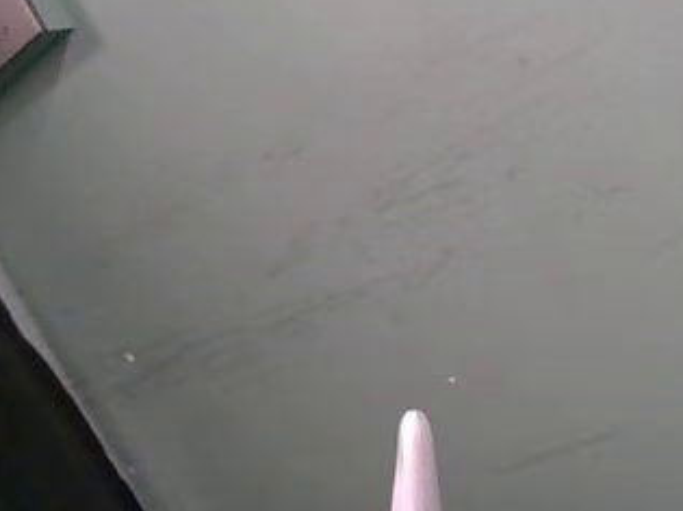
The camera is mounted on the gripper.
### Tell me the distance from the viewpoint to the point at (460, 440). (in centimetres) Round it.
approximately 76 centimetres

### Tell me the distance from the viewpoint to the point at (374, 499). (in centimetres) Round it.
approximately 82 centimetres

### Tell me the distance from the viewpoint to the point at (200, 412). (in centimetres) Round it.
approximately 88 centimetres

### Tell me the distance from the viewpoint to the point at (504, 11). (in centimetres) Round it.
approximately 63 centimetres

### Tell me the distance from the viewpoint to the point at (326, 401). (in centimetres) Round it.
approximately 81 centimetres

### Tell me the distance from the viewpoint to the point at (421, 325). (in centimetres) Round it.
approximately 74 centimetres

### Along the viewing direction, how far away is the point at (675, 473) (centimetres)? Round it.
approximately 68 centimetres

